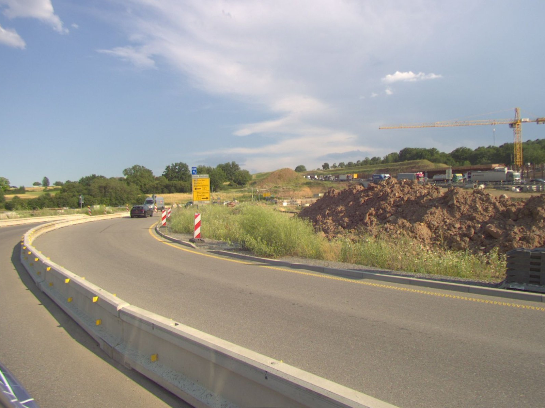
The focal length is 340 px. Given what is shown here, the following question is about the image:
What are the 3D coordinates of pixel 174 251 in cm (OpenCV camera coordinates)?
(-354, 166, 1226)

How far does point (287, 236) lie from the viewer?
33.5ft

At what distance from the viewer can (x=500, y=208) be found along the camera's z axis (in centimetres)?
1197

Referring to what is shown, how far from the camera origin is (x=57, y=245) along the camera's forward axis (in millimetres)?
13882

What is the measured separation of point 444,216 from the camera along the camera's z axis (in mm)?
12642

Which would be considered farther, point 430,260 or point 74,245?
point 74,245

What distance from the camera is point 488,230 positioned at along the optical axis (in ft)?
35.8

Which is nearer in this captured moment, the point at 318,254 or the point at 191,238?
the point at 318,254

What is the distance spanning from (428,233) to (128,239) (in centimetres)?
1337

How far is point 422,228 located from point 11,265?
41.4ft

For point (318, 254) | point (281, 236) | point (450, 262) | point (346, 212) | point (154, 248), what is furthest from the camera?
point (346, 212)

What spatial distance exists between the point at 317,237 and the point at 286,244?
1.00m

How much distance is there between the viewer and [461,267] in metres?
8.45

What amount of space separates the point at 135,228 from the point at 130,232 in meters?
3.49

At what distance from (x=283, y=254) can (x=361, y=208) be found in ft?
32.9

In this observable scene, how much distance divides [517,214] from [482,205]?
1.21 meters

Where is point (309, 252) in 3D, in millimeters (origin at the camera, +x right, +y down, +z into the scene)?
(1060, 1380, 9898)

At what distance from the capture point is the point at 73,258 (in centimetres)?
1016

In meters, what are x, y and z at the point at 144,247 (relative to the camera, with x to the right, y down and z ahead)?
(-5.10, 1.68, 13.48)

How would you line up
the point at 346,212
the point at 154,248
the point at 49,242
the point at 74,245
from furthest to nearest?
the point at 346,212 → the point at 49,242 → the point at 74,245 → the point at 154,248

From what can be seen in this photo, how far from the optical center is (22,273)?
780cm

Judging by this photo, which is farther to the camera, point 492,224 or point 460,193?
point 460,193

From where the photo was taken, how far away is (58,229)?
2372cm
